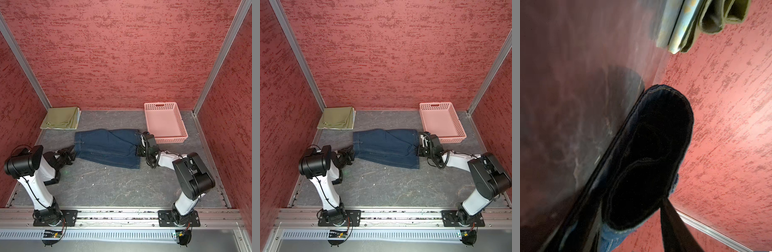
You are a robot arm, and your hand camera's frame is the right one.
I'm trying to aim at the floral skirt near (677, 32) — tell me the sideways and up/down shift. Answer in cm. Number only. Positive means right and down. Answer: (5.8, -10.4)
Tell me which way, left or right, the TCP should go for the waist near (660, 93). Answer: right
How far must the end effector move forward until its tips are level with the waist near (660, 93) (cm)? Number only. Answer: 7.9
